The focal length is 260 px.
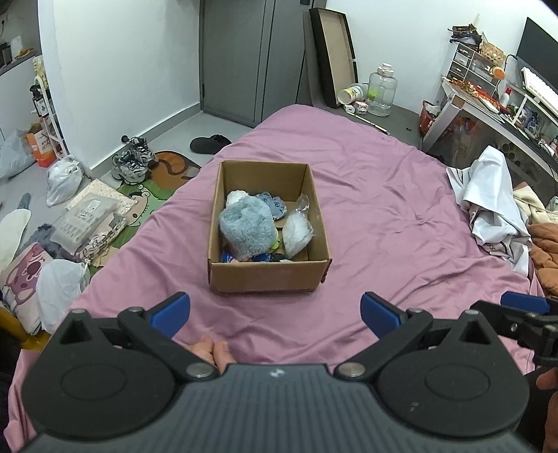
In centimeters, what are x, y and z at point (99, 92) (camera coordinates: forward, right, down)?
(93.5, -88.9, -70.4)

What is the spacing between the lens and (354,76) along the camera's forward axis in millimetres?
1061

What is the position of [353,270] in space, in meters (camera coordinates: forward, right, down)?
(0.420, 0.129, 0.063)

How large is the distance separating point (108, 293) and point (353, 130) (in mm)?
741

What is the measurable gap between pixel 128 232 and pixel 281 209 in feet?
2.601

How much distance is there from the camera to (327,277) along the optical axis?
1.355 ft

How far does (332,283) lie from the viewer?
40.7 centimetres

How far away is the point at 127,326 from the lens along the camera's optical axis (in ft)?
0.243

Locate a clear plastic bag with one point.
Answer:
(296, 233)

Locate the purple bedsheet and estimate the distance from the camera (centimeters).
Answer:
[384,216], 50.2 centimeters

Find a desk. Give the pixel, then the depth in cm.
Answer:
(444,121), 68.0 cm

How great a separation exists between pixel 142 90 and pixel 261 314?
1411mm

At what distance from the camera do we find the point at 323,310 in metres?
0.377

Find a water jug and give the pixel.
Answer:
(382, 91)

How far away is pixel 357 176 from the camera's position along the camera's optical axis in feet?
1.917

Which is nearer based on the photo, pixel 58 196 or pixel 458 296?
pixel 458 296

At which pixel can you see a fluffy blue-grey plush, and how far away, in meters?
(246, 227), 0.358 meters

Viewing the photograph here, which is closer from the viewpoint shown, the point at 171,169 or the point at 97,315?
the point at 97,315

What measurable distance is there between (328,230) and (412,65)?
1.021m

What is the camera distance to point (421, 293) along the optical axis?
0.386 m

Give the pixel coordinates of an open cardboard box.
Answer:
(265, 277)

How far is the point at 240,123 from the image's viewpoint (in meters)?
1.594

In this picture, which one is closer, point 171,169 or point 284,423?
point 284,423
